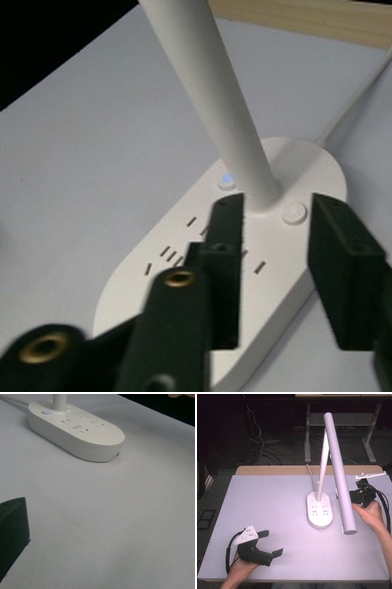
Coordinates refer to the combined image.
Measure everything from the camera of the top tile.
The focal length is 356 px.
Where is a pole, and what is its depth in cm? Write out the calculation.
Pixel: (215, 90)
Opposite edges: (194, 108), (238, 87)
Apparent size = sqrt((238 - 194)^2 + (108 - 87)^2) = 49 px
Real size: about 2.1 cm
Depth = focal length * real size / apparent size = 356 * 2.1 / 49 = 15.3 cm
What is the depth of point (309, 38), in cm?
34.6
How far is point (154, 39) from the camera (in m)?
0.449
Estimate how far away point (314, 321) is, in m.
0.193
